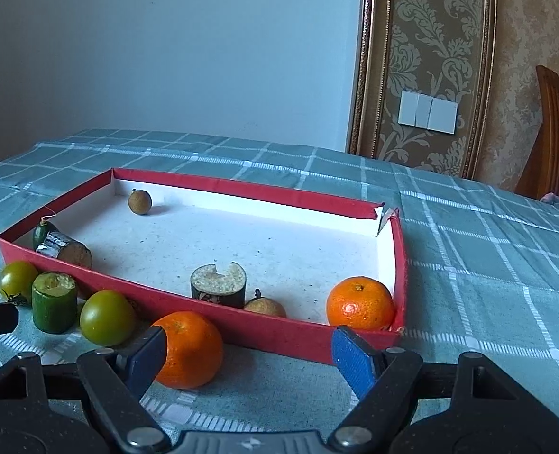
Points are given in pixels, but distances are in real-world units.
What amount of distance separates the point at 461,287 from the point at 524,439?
26.9 centimetres

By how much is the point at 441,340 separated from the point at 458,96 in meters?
0.814

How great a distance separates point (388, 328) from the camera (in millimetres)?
205

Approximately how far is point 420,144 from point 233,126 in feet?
1.611

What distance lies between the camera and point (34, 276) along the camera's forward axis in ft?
0.679

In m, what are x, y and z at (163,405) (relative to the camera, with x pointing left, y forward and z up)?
(0.059, 0.159, -0.092)

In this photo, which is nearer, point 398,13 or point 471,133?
point 398,13

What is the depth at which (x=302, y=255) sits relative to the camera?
1.009 ft

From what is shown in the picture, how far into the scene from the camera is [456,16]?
0.720 m

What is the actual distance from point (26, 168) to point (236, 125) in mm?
545

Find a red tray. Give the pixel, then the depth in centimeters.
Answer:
(278, 335), 19.0 centimeters

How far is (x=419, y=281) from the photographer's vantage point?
291 mm

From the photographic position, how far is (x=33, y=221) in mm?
265

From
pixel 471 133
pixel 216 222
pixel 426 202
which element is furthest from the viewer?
pixel 471 133

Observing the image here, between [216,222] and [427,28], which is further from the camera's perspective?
[427,28]

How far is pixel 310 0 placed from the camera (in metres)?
0.748

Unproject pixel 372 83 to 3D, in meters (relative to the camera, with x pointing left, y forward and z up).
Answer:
(-0.227, 0.787, 0.346)

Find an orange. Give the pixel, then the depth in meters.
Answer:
[190, 349], 0.162 meters

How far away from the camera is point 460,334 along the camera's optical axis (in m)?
0.230
